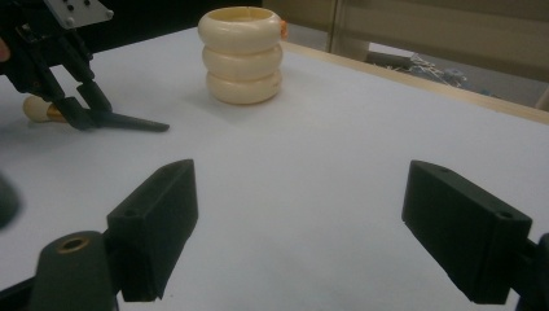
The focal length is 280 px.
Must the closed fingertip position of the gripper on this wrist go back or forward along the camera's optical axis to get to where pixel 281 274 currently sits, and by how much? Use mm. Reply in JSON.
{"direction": "forward", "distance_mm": 78}

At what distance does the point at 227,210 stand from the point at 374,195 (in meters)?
0.128

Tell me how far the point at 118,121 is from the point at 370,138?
11.16 inches

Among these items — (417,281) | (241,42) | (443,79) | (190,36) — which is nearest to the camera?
(417,281)

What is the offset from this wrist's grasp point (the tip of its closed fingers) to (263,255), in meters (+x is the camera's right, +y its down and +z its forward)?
(-0.016, 0.065, 0.088)

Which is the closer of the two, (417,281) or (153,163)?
(417,281)

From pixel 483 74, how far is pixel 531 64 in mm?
781

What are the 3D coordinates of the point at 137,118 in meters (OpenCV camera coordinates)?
(-0.154, -0.042, 0.318)

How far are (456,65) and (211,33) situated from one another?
240.5cm

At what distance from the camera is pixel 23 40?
0.254m

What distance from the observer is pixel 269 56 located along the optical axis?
0.334m

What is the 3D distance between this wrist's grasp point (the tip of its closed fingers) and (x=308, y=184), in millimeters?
147

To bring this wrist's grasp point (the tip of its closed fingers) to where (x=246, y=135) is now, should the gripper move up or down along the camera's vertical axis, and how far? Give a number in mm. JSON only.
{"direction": "up", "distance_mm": 29}

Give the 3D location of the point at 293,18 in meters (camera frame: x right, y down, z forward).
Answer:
(0.124, -0.880, 1.810)

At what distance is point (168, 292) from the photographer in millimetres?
179

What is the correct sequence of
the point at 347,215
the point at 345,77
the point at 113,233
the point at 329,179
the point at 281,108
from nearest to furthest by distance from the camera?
1. the point at 113,233
2. the point at 347,215
3. the point at 329,179
4. the point at 281,108
5. the point at 345,77

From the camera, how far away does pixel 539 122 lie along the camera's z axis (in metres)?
0.381

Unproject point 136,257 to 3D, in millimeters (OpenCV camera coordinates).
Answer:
(-32, 24, 66)

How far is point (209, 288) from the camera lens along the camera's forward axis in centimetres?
18.2

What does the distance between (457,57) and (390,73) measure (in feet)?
4.262

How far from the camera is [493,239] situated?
0.066 metres

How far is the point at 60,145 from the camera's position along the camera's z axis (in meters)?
0.293

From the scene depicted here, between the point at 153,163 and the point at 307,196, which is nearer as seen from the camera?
the point at 307,196

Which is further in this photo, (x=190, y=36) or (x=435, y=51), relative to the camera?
(x=435, y=51)

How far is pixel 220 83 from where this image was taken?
13.78 inches

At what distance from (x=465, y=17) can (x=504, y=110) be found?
4.253ft

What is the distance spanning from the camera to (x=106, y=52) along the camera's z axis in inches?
19.75
